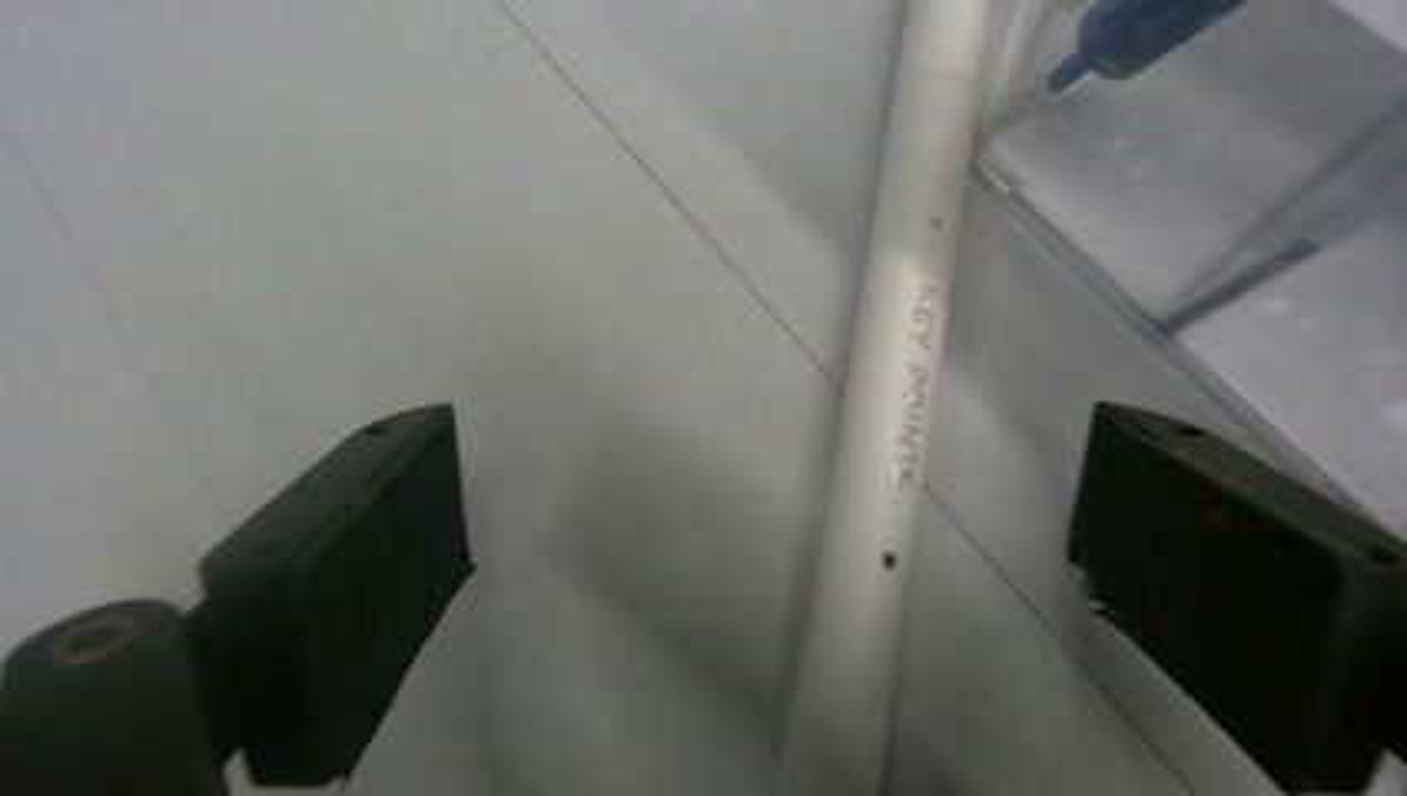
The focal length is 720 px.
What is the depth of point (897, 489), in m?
0.105
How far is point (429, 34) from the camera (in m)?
0.133
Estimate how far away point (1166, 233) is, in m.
0.108
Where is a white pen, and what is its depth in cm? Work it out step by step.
Position in the image: (897, 412)
Opposite edges: (846, 392), (932, 404)
Size in pixels = √((932 - 846)² + (404 - 392)²) = 87 px
True size ≈ 1.3 cm
Distance = focal length · true size / size in pixels = 720 · 1.3 / 87 = 10.8 cm
